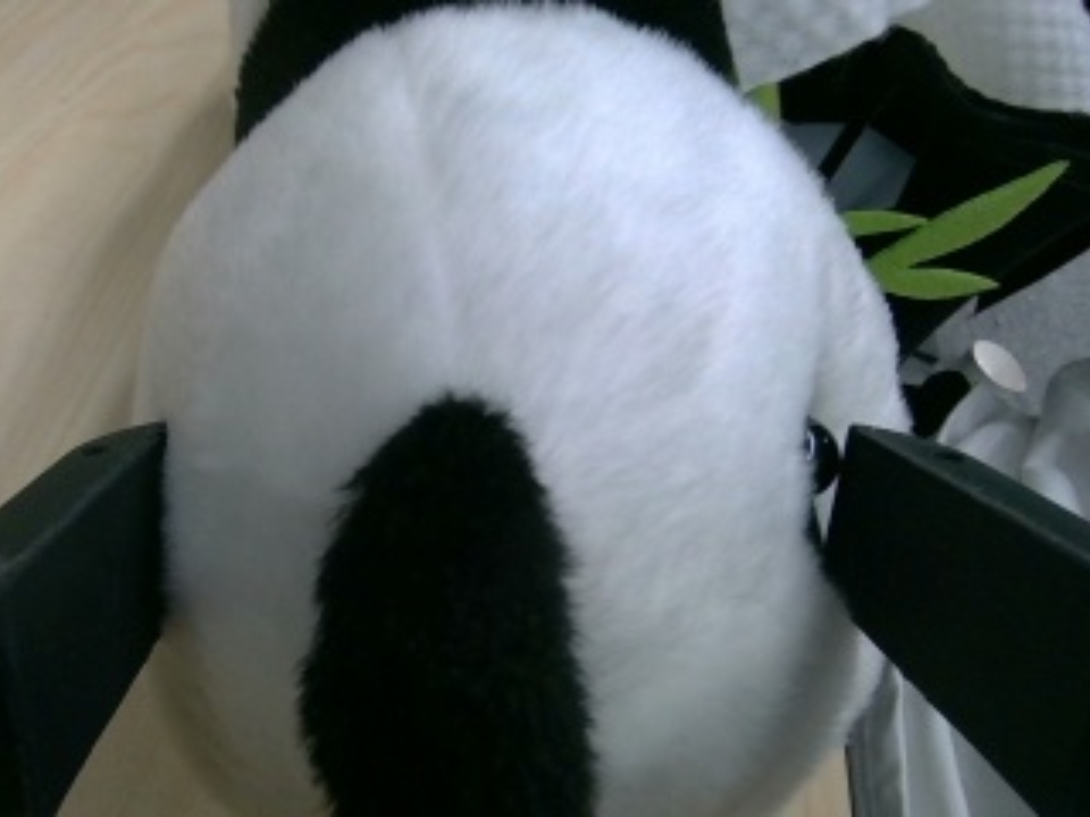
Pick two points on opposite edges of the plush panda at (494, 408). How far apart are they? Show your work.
Physical span ≈ 11.0 cm
Opposite edges: (141, 408), (904, 408)
Apparent span = 904 - 141 = 763 px
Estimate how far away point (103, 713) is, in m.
0.075
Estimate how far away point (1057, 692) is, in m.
0.062
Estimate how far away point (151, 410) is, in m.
0.096
